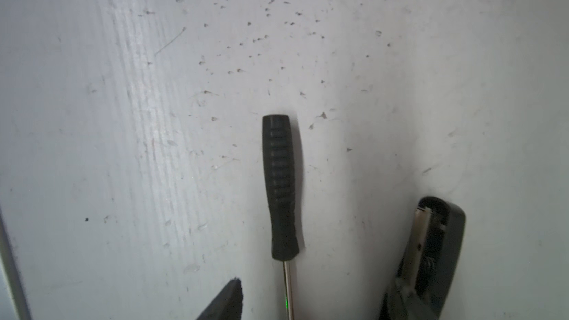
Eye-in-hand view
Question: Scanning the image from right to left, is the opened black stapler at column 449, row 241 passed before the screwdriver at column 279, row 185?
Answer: yes

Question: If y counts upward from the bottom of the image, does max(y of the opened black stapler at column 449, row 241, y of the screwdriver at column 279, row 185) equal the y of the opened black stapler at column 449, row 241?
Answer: no

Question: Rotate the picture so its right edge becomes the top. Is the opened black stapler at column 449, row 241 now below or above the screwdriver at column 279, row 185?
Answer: above

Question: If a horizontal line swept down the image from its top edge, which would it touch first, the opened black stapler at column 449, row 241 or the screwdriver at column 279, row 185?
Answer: the screwdriver

